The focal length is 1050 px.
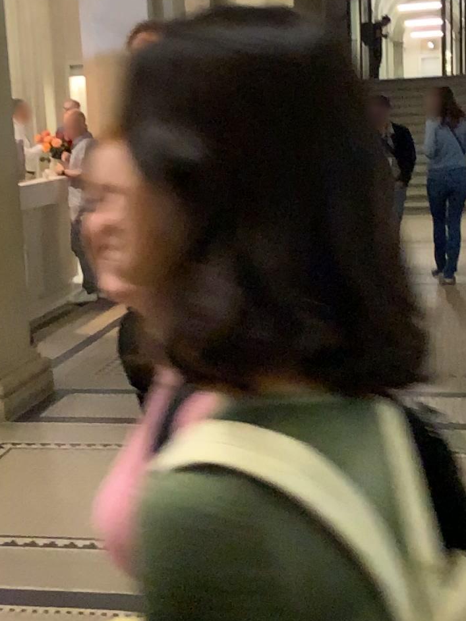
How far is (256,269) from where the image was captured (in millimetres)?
753

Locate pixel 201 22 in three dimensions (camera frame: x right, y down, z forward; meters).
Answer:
(-0.02, -0.22, 0.80)

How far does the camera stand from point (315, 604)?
0.71 m

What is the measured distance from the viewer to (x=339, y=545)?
2.36 ft

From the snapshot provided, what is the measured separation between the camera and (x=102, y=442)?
5010 mm

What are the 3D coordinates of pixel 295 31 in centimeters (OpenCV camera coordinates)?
(5, -21, 78)

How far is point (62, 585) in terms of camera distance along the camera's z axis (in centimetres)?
368

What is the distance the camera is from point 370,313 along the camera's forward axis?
773 mm

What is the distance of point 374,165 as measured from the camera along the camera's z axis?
760 mm

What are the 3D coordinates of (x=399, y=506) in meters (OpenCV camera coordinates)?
(0.12, 0.14, 0.74)

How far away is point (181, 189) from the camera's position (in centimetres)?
79

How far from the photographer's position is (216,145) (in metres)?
0.76
